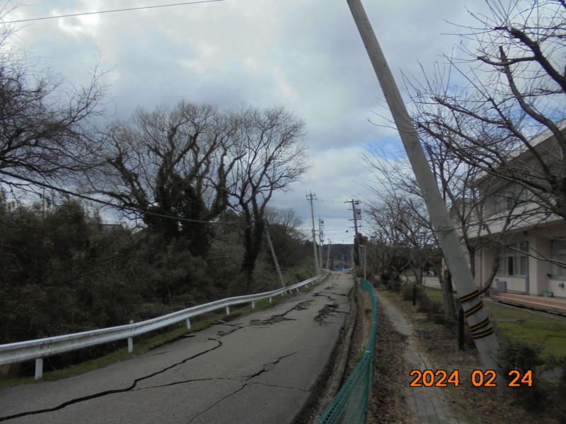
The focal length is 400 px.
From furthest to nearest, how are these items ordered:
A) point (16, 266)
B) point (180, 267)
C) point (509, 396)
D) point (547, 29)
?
point (180, 267) > point (16, 266) > point (509, 396) > point (547, 29)

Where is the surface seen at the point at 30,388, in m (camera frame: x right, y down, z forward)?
(-3.92, 2.74, 6.26)

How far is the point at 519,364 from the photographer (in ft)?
18.1

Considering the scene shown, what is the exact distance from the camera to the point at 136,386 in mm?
6352

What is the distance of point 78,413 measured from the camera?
5086mm

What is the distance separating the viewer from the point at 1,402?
18.0 feet

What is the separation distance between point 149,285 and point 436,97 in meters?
19.2

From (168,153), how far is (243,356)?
20484mm

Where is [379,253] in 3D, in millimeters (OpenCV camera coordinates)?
(10224, 4382, 42750)

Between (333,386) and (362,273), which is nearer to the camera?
(333,386)

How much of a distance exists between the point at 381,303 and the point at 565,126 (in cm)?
1804

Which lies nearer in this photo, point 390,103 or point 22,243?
point 390,103

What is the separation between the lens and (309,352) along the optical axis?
9.37m

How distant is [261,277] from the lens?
35469 mm

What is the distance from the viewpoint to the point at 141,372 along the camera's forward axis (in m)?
7.33

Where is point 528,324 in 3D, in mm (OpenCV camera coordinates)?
(8667, 3978, 14234)

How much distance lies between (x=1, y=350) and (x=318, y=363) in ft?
18.5

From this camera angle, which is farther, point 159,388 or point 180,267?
point 180,267

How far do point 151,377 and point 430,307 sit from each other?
12196 millimetres

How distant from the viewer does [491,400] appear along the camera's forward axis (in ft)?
19.3

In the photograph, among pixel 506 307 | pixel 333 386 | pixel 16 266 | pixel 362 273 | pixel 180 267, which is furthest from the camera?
pixel 362 273

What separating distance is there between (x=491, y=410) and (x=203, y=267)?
73.4ft

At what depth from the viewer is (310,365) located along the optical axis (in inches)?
323
